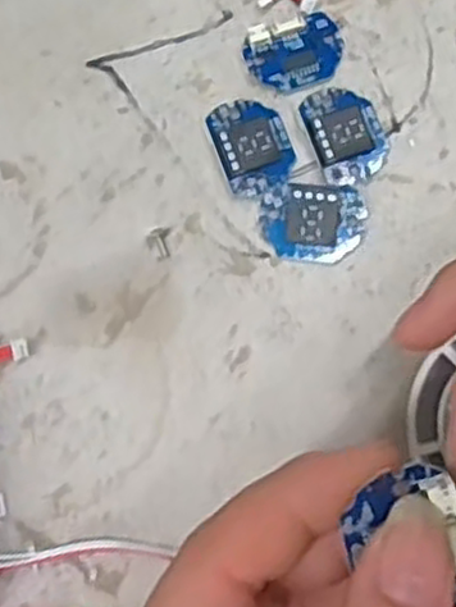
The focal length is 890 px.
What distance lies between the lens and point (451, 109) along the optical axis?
253 mm

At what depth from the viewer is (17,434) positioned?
0.247m

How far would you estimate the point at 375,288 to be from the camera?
245 millimetres

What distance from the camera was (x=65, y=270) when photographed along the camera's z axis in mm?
254

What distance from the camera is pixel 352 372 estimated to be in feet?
0.794

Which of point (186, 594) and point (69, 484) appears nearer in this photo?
point (186, 594)

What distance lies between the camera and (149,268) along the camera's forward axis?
252mm

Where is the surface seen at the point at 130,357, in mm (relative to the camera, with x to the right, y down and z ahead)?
(-27, 14, 248)

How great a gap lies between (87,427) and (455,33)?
0.508 feet

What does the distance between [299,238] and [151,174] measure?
0.157 feet

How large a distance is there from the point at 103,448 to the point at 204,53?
4.65 inches

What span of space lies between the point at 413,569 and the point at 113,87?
16.5 centimetres

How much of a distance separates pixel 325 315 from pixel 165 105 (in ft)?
0.258

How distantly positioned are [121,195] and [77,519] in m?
0.088

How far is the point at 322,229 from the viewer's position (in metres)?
0.245

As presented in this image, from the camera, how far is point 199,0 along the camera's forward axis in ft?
0.873

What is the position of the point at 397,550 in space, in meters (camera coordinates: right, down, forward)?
(0.030, 0.042, 0.161)

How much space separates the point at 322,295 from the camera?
9.70 inches

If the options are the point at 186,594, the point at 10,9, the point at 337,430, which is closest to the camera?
the point at 186,594

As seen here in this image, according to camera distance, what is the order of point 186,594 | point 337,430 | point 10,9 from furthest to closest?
1. point 10,9
2. point 337,430
3. point 186,594

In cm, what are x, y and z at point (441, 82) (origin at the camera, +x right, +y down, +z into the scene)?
(6.3, -6.5, 25.5)

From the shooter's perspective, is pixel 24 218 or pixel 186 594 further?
pixel 24 218

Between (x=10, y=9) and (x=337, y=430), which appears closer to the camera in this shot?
(x=337, y=430)
